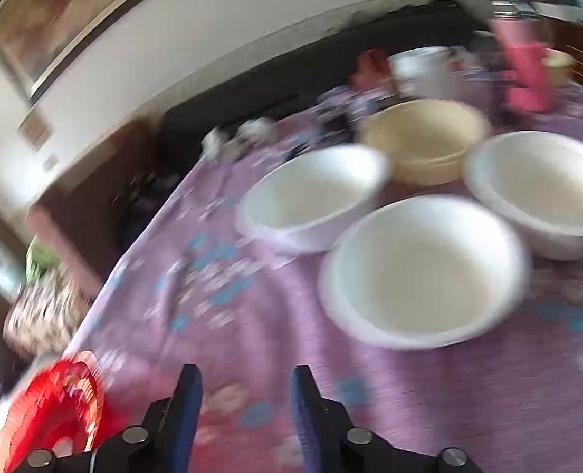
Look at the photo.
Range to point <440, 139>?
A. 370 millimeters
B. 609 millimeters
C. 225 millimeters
A
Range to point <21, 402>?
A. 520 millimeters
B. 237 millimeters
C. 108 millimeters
B
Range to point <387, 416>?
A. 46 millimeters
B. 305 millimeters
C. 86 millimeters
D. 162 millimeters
D
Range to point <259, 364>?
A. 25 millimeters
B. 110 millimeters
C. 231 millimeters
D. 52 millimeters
C
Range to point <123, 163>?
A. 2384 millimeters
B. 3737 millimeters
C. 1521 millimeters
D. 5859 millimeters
C
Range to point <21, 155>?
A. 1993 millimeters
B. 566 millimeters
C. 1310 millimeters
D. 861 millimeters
A
